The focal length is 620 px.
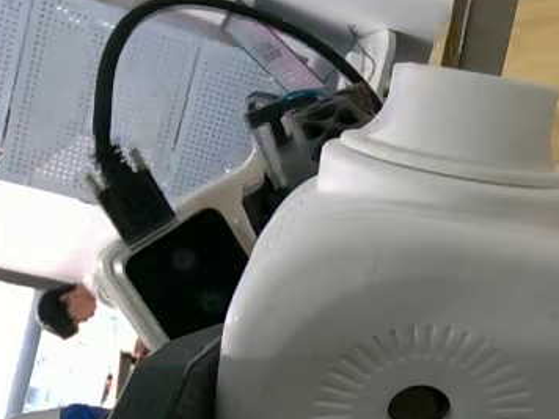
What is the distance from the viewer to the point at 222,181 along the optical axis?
0.215m

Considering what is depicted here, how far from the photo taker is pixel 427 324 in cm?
7.5

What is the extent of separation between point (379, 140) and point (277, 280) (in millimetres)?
25

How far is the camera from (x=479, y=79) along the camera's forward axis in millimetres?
77

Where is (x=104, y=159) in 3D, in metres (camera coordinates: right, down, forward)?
(-0.054, -0.015, 0.200)

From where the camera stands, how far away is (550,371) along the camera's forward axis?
7.4 cm

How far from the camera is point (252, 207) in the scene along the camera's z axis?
0.703 feet

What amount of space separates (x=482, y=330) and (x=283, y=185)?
0.139m

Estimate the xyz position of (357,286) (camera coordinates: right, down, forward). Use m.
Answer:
(0.009, 0.010, 0.075)

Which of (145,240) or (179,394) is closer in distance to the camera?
(179,394)

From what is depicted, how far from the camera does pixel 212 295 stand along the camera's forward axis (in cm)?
20.8

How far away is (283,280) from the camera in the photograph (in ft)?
0.253

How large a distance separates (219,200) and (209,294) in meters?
0.032

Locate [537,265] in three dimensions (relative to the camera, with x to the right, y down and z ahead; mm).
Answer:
(32, 7, 73)

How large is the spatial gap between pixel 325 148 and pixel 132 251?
0.122 m

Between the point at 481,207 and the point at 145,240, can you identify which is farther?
the point at 145,240

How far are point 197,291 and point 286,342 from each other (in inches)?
5.22

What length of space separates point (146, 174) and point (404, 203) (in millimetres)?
138

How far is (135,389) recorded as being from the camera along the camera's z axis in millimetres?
78

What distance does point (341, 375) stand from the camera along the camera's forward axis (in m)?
0.078
